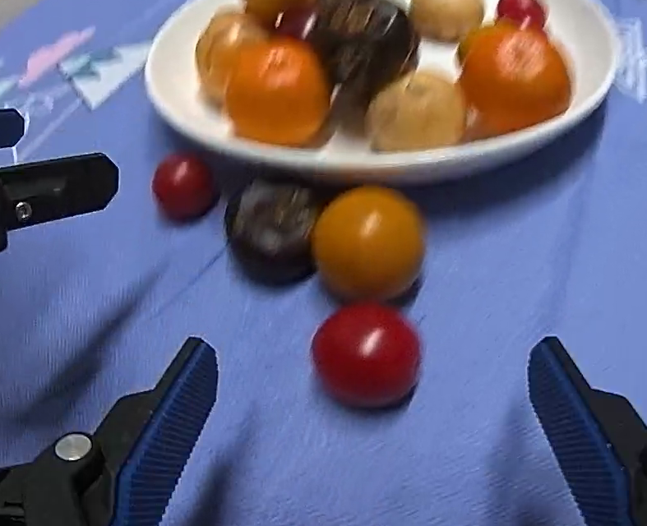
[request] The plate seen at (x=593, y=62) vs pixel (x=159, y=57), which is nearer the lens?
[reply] the plate seen at (x=593, y=62)
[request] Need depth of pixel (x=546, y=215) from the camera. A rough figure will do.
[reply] approx. 191 millimetres
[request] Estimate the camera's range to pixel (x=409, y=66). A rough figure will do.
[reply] approx. 200 millimetres
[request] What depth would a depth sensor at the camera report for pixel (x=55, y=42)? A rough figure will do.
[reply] approx. 388 millimetres
